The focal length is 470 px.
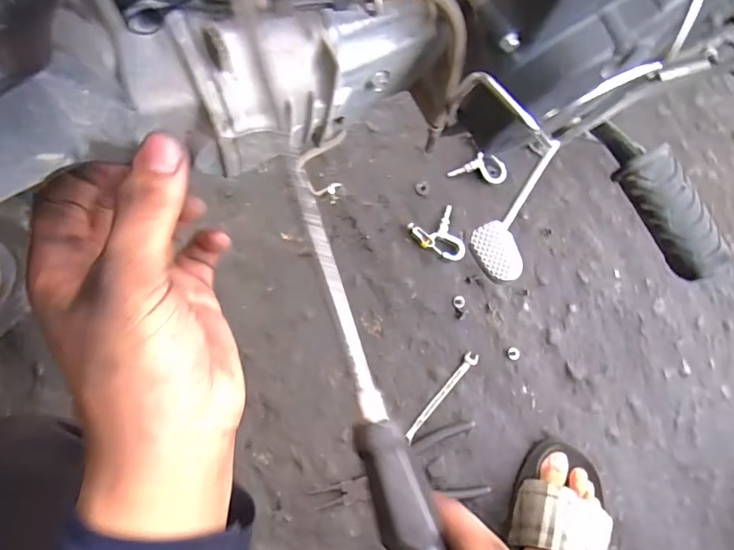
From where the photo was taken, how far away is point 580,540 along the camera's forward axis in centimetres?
52.8

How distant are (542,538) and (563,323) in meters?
0.261

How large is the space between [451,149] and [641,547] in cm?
56.6

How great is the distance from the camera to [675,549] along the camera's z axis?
1.936ft

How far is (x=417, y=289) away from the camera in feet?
2.013

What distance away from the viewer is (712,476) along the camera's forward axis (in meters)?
0.608

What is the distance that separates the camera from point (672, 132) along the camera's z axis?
680 mm

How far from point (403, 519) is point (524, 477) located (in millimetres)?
485

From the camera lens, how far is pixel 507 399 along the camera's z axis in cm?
60.5

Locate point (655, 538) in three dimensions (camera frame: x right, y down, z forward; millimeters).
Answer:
(366, 334, 587)

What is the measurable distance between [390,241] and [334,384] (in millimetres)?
197

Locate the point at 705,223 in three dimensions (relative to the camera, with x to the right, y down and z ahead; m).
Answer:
(0.237, -0.036, 0.323)

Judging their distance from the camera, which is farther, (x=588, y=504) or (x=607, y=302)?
(x=607, y=302)

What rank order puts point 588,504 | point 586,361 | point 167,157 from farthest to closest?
point 586,361 → point 588,504 → point 167,157

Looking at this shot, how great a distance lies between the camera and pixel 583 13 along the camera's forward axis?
9.85 inches

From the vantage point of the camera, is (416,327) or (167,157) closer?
(167,157)

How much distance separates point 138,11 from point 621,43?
240 mm

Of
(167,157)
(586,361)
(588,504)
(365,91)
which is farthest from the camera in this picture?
(586,361)

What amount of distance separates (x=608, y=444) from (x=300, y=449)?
0.392 meters

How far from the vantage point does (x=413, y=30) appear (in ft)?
0.904

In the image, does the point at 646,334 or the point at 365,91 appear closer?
the point at 365,91

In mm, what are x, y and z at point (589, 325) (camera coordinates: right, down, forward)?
(300, 68, 629)

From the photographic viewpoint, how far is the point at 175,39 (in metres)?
0.221
